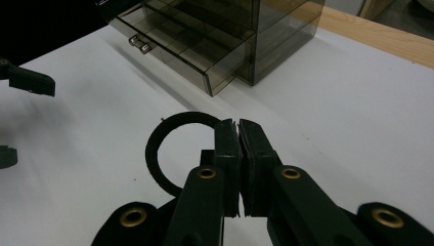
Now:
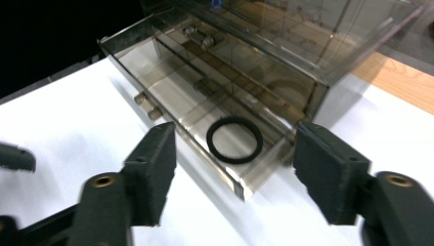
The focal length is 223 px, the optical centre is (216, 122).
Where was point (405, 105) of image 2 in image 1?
[349, 41]
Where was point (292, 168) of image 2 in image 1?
[256, 88]
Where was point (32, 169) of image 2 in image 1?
[52, 95]
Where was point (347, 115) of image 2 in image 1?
[302, 51]
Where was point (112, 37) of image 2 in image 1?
[107, 0]
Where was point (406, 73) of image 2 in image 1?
[356, 22]
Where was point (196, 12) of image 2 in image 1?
out of view
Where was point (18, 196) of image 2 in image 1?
[43, 122]
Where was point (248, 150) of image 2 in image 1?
hidden
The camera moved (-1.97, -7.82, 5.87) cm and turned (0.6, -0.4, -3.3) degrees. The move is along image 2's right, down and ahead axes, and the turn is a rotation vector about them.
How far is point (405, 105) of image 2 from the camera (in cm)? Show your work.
In image 1: (349, 41)
Lens distortion: small
Corrected for the turn = (349, 41) rotated by (-0.6, 0.4, 3.3) degrees = (355, 51)
Parallax in y = 51 − 105 = -54 px
Pixels from centre = 51 − 122 = -71 px
Depth = (focal length × move down − pixels from centre × move ahead) / parallax = (223 × (-7.82) − (-71) × 5.87) / (-54) = (-1743.86 − (-416.77)) / (-54) = -1327.09 / (-54) = 24.6 cm
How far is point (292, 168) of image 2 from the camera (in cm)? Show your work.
In image 1: (256, 88)
Lens distortion: small
Corrected for the turn = (256, 88) rotated by (-0.6, 0.4, 3.3) degrees = (259, 93)
Parallax in y = 93 − 168 = -75 px
Pixels from centre = 93 − 122 = -29 px
Depth = (focal length × move down − pixels from centre × move ahead) / parallax = (223 × (-7.82) − (-29) × 5.87) / (-75) = (-1743.86 − (-170.23)) / (-75) = -1573.63 / (-75) = 21.0 cm
